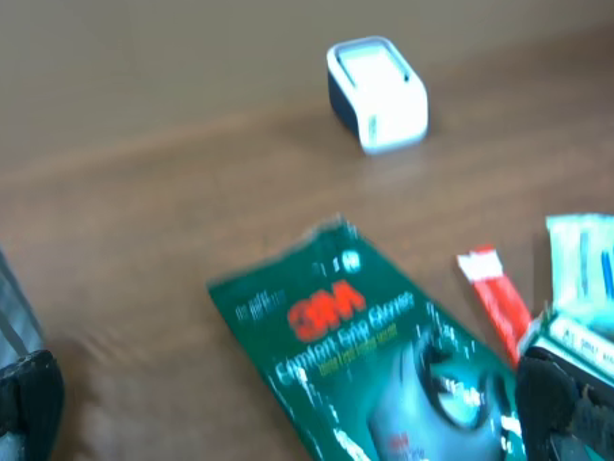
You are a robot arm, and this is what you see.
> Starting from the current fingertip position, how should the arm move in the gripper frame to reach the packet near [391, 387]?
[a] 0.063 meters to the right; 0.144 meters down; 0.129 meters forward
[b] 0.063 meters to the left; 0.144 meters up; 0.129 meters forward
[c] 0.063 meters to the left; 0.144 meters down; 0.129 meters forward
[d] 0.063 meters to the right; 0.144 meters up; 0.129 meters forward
[a] 0.063 meters to the right; 0.144 meters down; 0.129 meters forward
